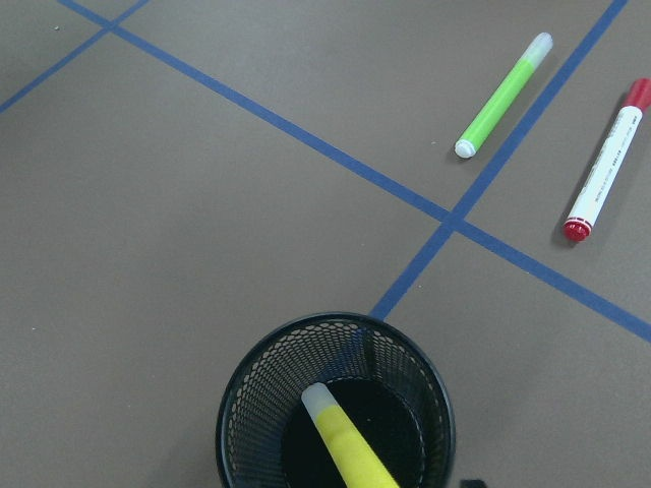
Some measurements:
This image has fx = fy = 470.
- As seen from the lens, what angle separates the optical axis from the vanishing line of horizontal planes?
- 61°
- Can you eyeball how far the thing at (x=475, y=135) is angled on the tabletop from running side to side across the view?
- 53°
